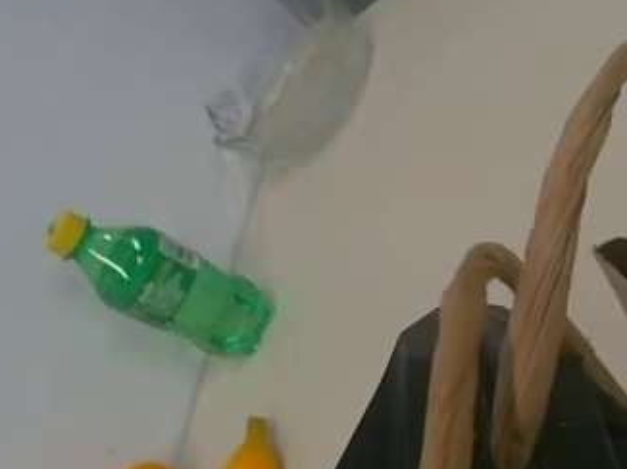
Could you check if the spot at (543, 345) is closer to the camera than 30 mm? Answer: No.
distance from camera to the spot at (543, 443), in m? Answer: Approx. 0.061 m.
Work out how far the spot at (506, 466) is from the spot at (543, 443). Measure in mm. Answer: Approx. 4 mm.
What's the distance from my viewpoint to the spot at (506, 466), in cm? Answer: Approx. 6.2 cm.
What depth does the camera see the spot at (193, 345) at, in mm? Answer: Approx. 610 mm.
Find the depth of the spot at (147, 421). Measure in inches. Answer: Approx. 22.1 in.
